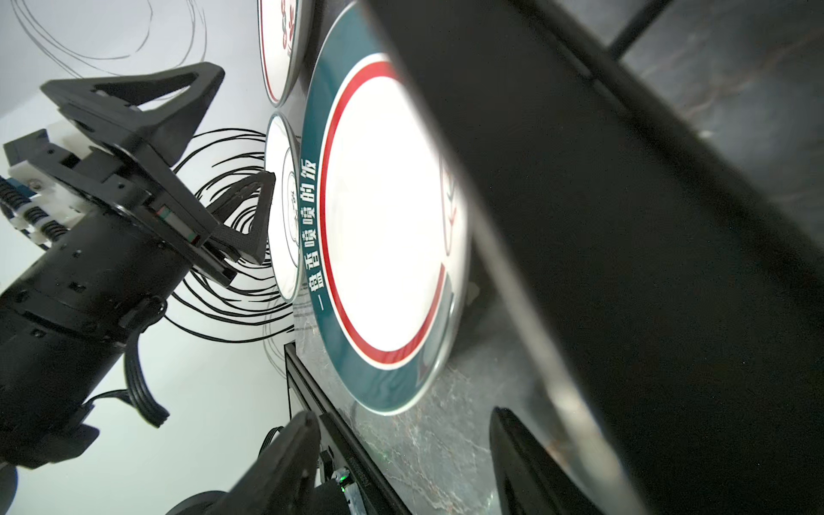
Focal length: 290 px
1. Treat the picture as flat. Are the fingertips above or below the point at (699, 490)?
above
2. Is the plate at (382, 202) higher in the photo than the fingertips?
yes
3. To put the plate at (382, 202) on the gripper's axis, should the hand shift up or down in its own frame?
up
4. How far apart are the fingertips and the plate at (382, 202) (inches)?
4.1 inches
